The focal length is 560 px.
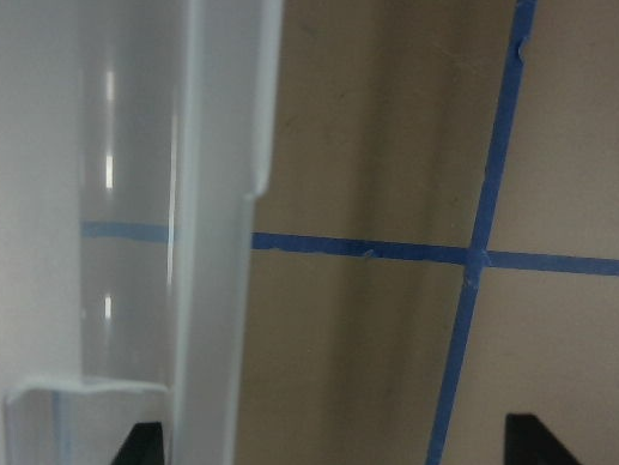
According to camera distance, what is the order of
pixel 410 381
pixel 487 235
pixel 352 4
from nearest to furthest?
pixel 352 4
pixel 487 235
pixel 410 381

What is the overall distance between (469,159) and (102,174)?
0.649 feet

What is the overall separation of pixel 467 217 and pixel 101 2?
8.72 inches

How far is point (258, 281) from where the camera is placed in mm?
319

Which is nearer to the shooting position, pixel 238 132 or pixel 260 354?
pixel 238 132

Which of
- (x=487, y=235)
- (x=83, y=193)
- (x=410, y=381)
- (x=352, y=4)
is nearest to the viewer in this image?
(x=352, y=4)

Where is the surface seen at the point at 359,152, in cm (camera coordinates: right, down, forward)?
(2.7, -4.3, 29.9)

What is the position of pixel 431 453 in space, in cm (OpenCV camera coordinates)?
(7.9, 14.3, 36.4)

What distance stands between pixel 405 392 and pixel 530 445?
22.2 centimetres

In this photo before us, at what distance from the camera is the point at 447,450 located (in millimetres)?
364

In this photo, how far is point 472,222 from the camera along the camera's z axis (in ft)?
1.034

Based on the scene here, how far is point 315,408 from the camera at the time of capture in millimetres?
349

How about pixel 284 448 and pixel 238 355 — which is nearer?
pixel 238 355

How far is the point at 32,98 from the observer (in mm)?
280

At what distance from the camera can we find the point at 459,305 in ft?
1.086

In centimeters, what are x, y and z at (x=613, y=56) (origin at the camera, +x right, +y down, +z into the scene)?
(15.7, -9.1, 29.1)

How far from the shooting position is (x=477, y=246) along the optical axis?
0.320m

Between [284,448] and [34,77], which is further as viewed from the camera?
[284,448]

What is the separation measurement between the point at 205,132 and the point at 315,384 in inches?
6.52

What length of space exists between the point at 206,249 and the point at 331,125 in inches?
3.84

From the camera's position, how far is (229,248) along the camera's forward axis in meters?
0.312

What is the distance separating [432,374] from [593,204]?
135 millimetres

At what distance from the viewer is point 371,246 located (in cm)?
31.7
